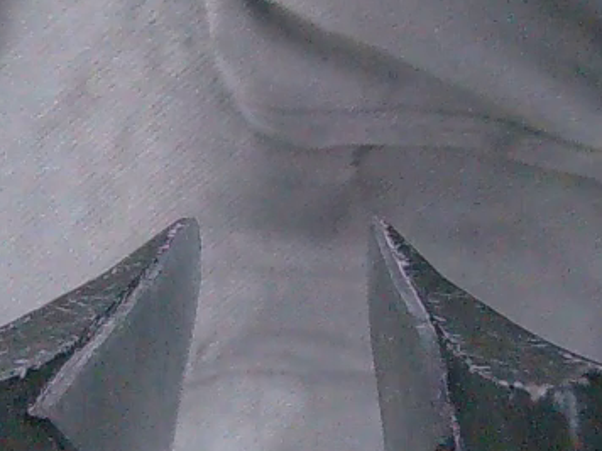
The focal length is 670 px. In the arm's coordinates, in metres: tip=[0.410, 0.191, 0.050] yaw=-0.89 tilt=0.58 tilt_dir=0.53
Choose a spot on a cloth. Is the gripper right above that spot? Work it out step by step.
Cloth: pixel (499, 5)
Spot straight below the gripper: (274, 184)
Offset right in the picture ≈ 0.058 m
Offset up in the picture ≈ 0.048 m
Picture right, in the arm's axes = (cos(yaw), sin(yaw)) = (cos(-0.89), sin(-0.89)) = (0.629, -0.777)
Picture up, in the arm's axes = (-sin(yaw), cos(yaw)) = (0.777, 0.629)
Move = offset right × picture right + offset up × picture up = 0.058 × (0.629, -0.777) + 0.048 × (0.777, 0.629) = (0.074, -0.015) m
Goal = tip + move = (0.410, 0.191) + (0.074, -0.015) = (0.484, 0.176) m
Length of the move = √(0.074² + (-0.015)²) = 0.076 m
Lined up (within 0.02 m)? 0.076 ≥ 0.02, so no
